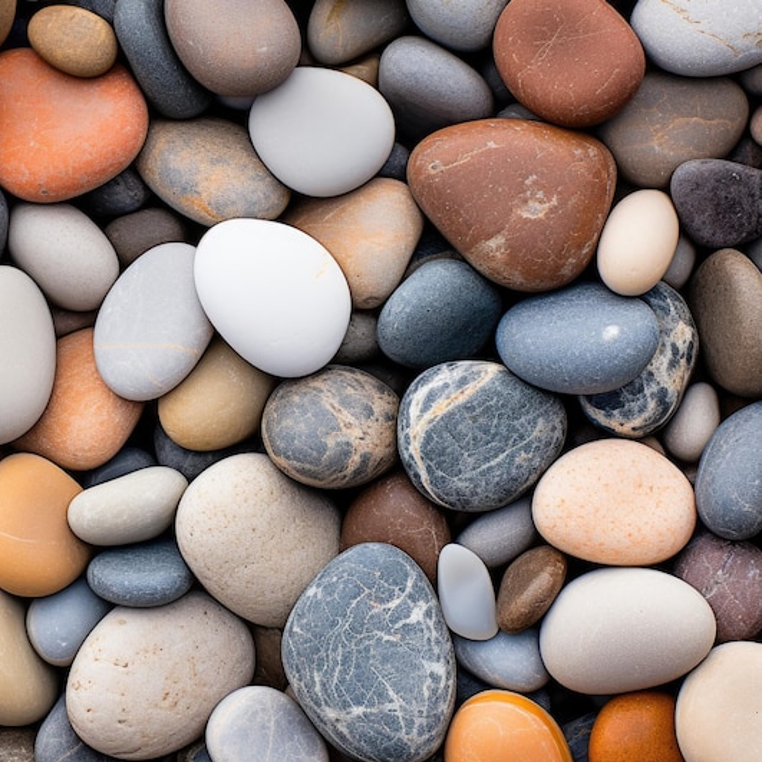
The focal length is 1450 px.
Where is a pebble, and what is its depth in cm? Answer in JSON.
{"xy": [157, 659], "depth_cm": 38.9}
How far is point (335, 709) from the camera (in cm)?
37.7
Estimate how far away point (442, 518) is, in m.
0.395
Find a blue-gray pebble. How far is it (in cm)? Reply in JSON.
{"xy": [373, 657], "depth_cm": 37.7}
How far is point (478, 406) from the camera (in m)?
0.379
